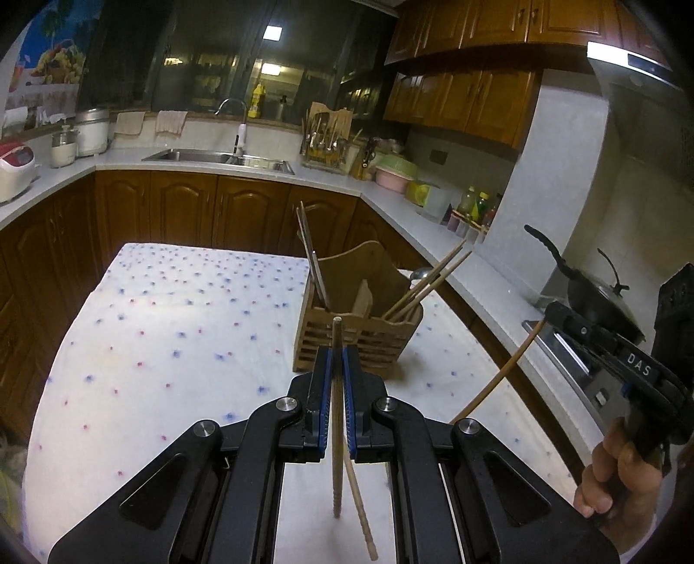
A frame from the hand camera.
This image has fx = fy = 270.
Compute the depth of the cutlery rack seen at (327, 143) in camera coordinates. 142.8 centimeters
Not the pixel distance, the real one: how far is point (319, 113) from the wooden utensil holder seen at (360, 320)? 147.1 centimeters
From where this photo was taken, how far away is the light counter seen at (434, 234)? 97.8 centimeters
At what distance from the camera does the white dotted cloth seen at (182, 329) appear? 35.1 centimeters
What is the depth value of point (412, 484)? 4.5 centimeters
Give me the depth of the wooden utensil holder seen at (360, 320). 31.3 centimeters
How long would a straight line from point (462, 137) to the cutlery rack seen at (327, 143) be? 82.1 centimeters
